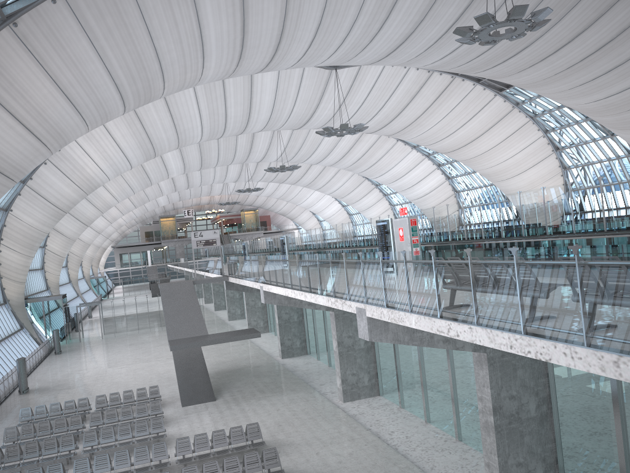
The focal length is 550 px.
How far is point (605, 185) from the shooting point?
12.8 meters

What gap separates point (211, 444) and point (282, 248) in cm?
1545

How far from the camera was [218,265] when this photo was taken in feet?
105

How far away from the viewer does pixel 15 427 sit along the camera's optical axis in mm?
19562

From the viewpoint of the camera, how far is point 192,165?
62062mm

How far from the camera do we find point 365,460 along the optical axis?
1554 centimetres

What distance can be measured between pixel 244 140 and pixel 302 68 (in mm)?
20781

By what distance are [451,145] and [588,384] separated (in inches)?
1724

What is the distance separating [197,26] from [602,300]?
882 inches

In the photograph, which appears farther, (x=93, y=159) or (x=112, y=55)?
(x=93, y=159)

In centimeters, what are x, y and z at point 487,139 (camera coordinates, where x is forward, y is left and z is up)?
(5082, -1607, 903)

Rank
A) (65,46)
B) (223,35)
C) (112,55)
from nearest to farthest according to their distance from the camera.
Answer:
(65,46), (112,55), (223,35)

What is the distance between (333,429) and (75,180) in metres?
30.4

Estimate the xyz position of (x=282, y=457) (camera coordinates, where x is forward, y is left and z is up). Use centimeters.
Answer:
(1640, 99, -665)

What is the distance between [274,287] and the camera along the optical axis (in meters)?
18.9

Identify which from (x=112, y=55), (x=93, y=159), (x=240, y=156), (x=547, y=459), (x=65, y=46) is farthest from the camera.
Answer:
(x=240, y=156)

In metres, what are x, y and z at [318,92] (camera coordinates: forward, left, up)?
(43.67, -0.27, 11.50)

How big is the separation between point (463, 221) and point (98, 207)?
49.4 m

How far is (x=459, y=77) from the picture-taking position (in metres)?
44.6

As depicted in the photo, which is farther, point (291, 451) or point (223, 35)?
point (223, 35)

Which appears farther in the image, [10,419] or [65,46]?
[10,419]

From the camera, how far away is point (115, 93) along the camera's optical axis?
25.0 metres

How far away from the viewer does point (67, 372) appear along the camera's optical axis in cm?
3305
